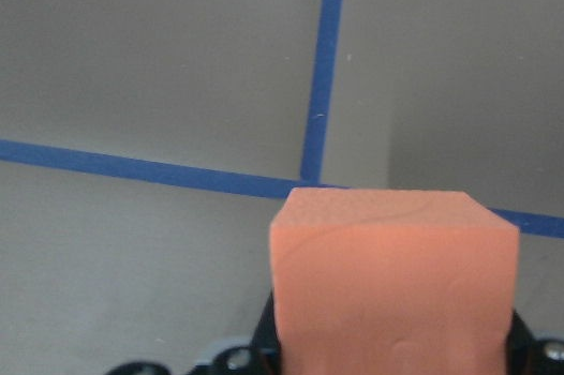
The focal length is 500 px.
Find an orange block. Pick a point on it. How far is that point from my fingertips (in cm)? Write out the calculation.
Where the fingertips would meet: at (382, 305), depth ≈ 16.0 cm
Orange block: at (394, 280), depth ≈ 11.4 cm
Ahead = object depth - fingertip depth = 11.4 - 16.0 = -4.6 cm
Right of the fingertips ≈ -0.1 cm
Down from the fingertips ≈ -2.2 cm
Total distance = √(ahead² + right² + down²) = √((-4.6)² + (-0.1)² + (-2.2)²) = 5.1 cm
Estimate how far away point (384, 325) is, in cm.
11.5
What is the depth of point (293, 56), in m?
0.239
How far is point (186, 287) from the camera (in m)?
0.236
